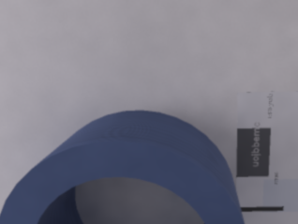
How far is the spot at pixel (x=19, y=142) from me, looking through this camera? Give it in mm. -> About 179 mm.
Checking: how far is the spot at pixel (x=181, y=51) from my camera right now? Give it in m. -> I'd say 0.15 m.
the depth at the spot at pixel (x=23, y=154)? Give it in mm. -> The spot at pixel (x=23, y=154) sits about 181 mm away.
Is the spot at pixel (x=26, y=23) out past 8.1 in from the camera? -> no
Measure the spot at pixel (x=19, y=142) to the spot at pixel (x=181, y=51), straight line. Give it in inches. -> It's about 4 in.
